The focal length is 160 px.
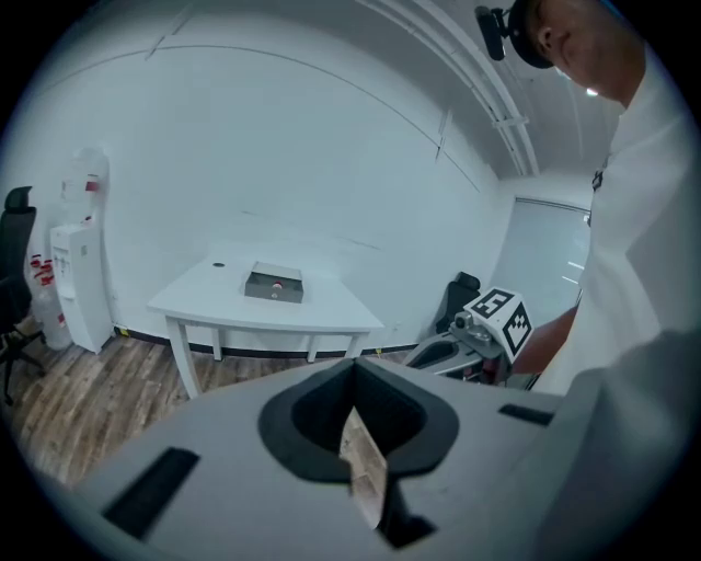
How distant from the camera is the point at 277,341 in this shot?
113.3cm

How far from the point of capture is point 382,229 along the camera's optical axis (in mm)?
1206

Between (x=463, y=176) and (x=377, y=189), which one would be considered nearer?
(x=377, y=189)

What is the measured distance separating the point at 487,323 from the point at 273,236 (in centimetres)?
104.8

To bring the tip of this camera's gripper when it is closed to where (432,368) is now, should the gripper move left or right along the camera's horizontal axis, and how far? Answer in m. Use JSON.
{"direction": "right", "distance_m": 0.089}

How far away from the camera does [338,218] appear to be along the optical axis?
1.05 meters

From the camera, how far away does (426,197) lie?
1262 millimetres

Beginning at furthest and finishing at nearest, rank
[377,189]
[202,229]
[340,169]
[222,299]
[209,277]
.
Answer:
[377,189] > [340,169] > [202,229] > [209,277] > [222,299]

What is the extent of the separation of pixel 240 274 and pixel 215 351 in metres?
0.66

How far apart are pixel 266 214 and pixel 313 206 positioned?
287 millimetres

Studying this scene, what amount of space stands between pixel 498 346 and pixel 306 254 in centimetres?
104.6

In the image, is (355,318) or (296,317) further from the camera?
(355,318)

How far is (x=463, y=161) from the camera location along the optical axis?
1.29 metres

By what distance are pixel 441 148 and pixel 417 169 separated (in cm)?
39.5

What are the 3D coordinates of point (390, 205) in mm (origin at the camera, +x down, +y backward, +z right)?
(-564, -1158, 290)

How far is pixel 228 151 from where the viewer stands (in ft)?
2.12

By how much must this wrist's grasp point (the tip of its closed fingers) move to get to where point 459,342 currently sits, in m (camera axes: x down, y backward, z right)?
(0.034, -0.090, 0.143)

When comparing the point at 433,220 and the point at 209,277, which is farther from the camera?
the point at 433,220

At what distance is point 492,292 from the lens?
213 mm

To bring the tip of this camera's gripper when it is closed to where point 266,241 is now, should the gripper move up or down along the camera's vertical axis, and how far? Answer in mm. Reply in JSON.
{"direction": "up", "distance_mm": 290}

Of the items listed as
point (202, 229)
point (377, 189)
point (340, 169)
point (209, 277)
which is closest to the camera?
point (209, 277)

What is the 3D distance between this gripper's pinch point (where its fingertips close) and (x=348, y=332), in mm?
538

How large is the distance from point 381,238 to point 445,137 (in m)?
1.18

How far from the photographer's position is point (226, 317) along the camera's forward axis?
41.8 cm

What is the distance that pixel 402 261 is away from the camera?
139.2 cm

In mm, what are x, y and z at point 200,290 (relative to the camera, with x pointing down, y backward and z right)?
(38, -483, -554)

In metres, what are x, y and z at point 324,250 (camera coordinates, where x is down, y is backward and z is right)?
(-0.203, -1.089, -0.181)
